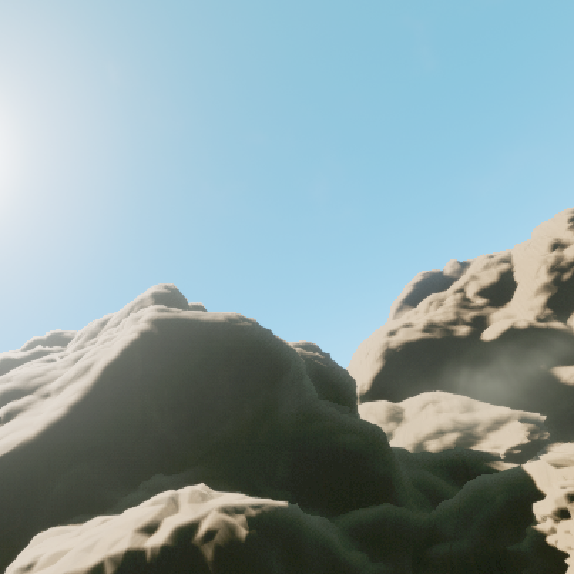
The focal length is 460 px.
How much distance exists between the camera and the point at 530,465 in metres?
18.4

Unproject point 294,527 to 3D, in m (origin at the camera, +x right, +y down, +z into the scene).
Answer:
(0.23, 7.79, 15.33)

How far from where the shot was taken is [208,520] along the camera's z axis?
13519 mm

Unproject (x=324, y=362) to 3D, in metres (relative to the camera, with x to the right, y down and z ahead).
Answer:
(4.74, 9.74, 59.03)

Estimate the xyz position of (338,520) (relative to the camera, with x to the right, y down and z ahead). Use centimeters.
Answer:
(230, 1048, 2120)

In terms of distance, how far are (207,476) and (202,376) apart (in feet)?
21.0

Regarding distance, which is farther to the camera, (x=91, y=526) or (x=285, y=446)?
(x=285, y=446)

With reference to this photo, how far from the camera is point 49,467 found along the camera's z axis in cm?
2111

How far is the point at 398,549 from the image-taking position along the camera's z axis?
64.6 feet

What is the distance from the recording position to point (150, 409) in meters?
27.1

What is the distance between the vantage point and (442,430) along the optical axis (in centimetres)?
7656

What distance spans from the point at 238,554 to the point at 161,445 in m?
14.4

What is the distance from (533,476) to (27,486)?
809 inches

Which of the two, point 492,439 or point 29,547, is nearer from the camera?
point 29,547

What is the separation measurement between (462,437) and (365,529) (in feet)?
202

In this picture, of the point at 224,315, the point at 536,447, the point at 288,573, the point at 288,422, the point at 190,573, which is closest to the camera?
the point at 190,573

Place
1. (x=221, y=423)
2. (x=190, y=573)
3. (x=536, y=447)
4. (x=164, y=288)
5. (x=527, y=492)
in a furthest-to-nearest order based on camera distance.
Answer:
(x=536, y=447) → (x=164, y=288) → (x=221, y=423) → (x=527, y=492) → (x=190, y=573)

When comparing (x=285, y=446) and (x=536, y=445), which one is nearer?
(x=285, y=446)

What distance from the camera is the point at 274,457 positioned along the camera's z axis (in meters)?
26.6

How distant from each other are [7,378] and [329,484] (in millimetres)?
22727

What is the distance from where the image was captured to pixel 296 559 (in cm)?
1437

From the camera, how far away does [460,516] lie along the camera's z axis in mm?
21569

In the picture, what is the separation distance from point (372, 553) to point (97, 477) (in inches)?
481
